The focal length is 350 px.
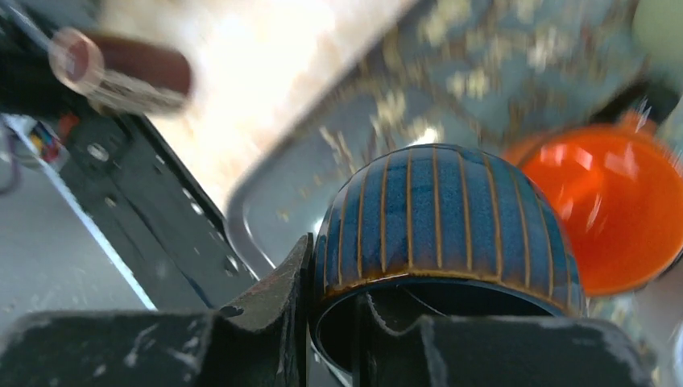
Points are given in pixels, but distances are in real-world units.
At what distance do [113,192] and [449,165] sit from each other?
373mm

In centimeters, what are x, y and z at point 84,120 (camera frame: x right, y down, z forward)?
(-26.7, -7.8, 35.7)

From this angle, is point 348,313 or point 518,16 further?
point 518,16

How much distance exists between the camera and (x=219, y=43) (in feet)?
1.037

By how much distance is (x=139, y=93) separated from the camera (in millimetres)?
287

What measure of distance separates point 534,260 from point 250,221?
272 millimetres

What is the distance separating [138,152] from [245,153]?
12.2cm

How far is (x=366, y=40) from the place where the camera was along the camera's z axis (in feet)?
0.925

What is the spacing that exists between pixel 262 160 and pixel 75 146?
22.4 centimetres

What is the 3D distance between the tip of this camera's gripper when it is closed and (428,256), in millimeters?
68

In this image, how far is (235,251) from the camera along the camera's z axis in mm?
316

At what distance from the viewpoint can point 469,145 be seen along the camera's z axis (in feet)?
0.867

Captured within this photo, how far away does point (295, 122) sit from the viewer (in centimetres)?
30.6

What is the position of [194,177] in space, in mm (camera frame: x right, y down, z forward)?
(-145, -18, 342)

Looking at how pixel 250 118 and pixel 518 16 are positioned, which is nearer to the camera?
pixel 518 16

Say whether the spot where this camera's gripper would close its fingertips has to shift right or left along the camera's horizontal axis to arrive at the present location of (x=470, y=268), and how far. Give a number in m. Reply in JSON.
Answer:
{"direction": "right", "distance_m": 0.035}

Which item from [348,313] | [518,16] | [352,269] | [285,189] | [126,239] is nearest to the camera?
[352,269]

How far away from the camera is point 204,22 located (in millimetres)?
317

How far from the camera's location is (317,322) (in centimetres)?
10.9

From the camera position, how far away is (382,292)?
0.087 meters

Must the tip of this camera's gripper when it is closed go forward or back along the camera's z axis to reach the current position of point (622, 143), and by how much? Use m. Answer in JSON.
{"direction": "forward", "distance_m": 0.025}

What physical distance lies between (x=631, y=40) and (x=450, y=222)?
0.242m

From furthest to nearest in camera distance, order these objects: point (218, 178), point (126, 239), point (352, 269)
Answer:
1. point (126, 239)
2. point (218, 178)
3. point (352, 269)

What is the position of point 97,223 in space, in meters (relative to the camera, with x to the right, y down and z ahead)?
(-0.262, 0.030, 0.370)

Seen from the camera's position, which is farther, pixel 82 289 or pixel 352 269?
pixel 82 289

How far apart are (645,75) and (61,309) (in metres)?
0.598

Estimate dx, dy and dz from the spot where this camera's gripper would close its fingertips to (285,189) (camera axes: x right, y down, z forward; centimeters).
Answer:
(-4.6, -2.6, 16.3)
